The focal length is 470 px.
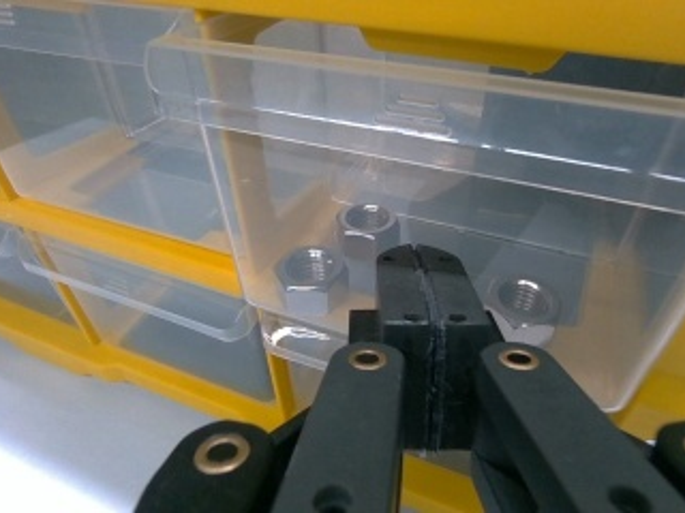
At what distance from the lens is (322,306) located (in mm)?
137

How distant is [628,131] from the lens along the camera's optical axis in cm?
5.9

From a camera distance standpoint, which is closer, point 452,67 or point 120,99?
point 452,67

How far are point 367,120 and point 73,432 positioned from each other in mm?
253

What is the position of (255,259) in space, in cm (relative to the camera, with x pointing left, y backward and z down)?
(2.6, -14.2, 0.1)

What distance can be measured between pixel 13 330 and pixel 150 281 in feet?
0.502

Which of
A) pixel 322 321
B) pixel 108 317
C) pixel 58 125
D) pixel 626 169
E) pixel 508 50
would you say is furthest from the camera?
pixel 108 317

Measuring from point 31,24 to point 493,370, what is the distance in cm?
14.7

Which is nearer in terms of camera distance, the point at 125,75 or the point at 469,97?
the point at 469,97

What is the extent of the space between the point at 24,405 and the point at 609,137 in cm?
31.0

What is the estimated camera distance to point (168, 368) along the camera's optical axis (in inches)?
9.86

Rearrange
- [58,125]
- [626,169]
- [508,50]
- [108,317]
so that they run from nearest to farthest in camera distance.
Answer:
[626,169]
[508,50]
[58,125]
[108,317]

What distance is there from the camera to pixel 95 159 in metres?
0.172

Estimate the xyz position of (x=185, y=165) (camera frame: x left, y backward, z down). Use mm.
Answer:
(51, -154, -30)

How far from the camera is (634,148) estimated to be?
0.194 feet

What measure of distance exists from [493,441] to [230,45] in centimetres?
9.5

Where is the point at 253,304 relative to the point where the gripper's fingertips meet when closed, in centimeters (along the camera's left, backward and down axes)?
(4.6, -4.6, 0.9)

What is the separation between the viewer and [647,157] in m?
0.059

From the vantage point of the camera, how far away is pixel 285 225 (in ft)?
0.456

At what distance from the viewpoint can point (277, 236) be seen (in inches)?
5.49

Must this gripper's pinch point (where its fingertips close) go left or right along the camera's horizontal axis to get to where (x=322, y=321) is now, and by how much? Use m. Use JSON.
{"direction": "left", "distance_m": 0.022}

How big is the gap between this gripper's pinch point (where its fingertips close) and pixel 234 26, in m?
0.074

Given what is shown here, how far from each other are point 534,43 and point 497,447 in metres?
0.069

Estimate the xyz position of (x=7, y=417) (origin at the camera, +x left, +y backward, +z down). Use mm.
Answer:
(179, -261, 87)

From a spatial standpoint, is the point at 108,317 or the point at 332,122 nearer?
the point at 332,122

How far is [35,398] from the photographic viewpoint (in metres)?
0.269

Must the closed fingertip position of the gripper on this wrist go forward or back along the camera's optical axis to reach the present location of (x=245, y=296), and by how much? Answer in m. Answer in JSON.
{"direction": "forward", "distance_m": 0.047}
